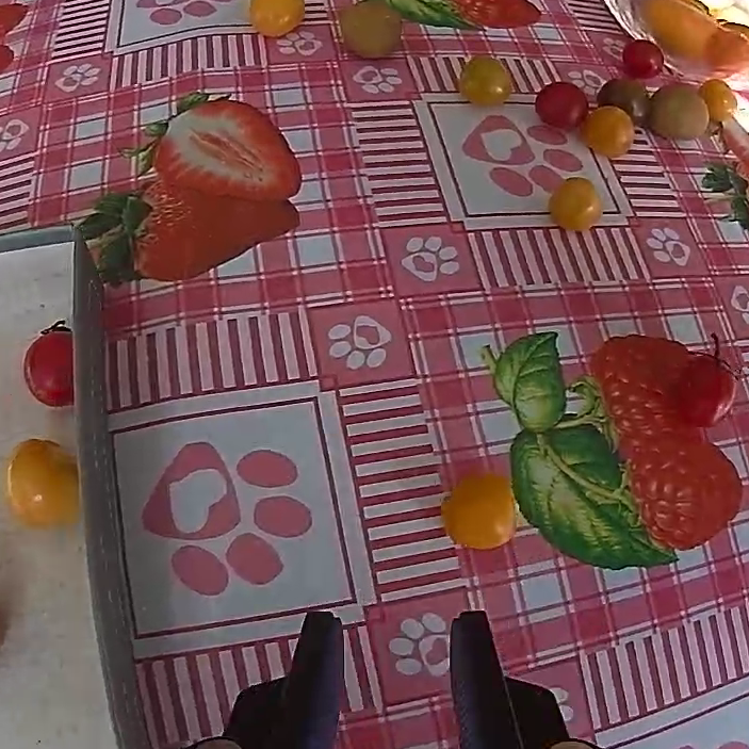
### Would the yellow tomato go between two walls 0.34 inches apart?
No

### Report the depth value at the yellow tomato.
7.0 inches

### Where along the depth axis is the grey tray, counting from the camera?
6.3 inches

